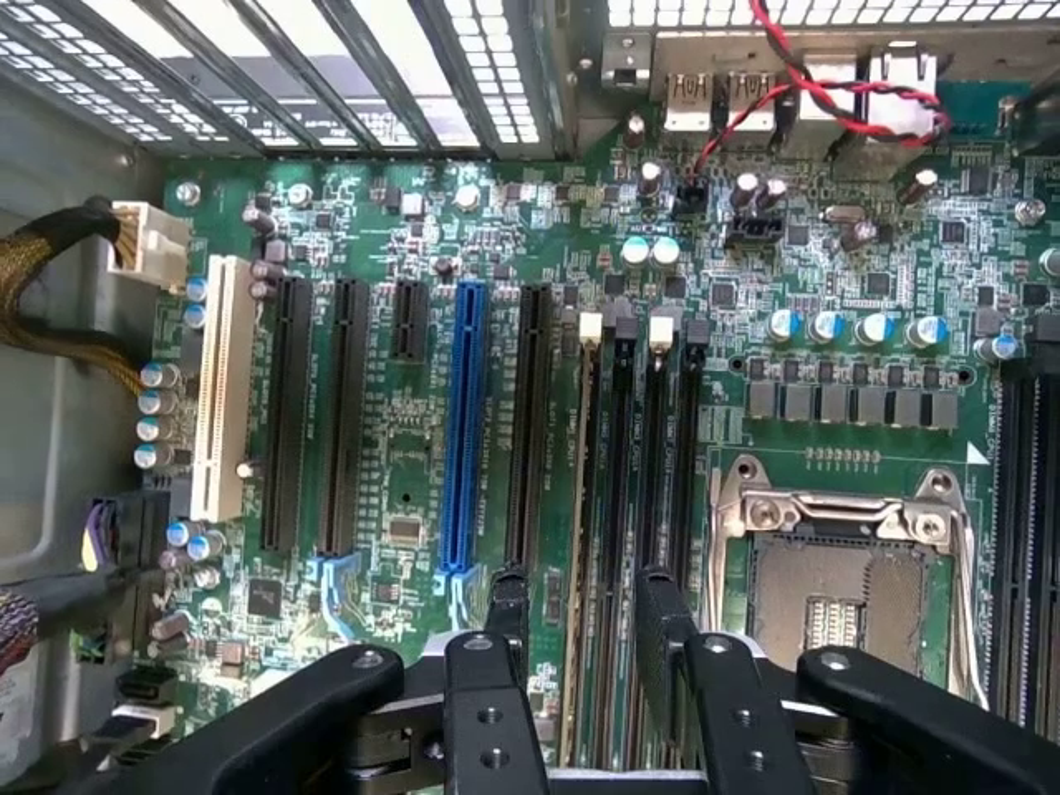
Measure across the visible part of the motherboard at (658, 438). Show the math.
True span ≈ 27.6 cm
Edge pixels: (148, 483), (1003, 408)
Span in the image = √((1003 − 148)² + (483 − 408)²) = 858 px
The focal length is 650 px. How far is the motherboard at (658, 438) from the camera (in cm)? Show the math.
Depth = focal length × true span ÷ span in the image = 650 × 27.6 ÷ 858 = 20.9 cm
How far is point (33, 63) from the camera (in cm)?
16.8
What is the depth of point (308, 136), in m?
0.209
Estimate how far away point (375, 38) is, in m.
0.152
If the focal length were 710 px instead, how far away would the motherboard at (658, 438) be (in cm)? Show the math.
Depth = focal length × true span ÷ span in the image = 710 × 27.6 ÷ 858 = 22.8 cm
